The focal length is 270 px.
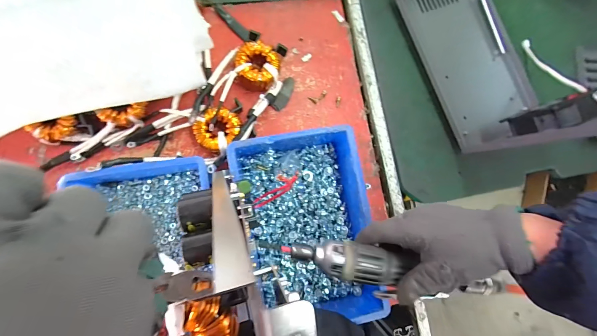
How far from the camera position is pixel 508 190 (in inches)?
25.78

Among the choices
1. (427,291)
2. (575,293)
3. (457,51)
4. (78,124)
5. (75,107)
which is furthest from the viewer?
(457,51)

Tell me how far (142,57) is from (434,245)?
43.6 centimetres

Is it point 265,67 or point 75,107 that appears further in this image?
point 265,67

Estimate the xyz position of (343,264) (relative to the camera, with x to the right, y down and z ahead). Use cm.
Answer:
(4.6, 9.8, 27.1)

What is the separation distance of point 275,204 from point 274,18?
36.4 centimetres

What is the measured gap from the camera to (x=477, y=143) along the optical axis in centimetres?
49.0

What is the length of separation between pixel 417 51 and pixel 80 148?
0.627 metres

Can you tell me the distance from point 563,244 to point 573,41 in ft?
2.097

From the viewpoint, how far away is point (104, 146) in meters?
0.450

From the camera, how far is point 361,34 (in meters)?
0.524

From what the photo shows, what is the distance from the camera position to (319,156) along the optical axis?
48.8 centimetres

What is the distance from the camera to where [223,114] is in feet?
1.467

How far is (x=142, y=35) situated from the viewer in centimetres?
37.3

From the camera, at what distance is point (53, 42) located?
0.354 metres

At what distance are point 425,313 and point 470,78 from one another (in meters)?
0.457

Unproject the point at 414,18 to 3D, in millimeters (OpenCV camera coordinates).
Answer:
(227, -293, 522)

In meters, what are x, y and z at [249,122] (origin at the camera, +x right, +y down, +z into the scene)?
(-0.082, -0.075, 0.443)

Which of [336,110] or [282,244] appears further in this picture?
[336,110]

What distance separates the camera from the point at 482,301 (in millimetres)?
501

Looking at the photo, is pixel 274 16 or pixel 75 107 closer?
pixel 75 107

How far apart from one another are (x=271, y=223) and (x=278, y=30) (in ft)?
1.210

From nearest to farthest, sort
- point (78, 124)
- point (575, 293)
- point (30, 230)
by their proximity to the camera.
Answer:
1. point (30, 230)
2. point (575, 293)
3. point (78, 124)
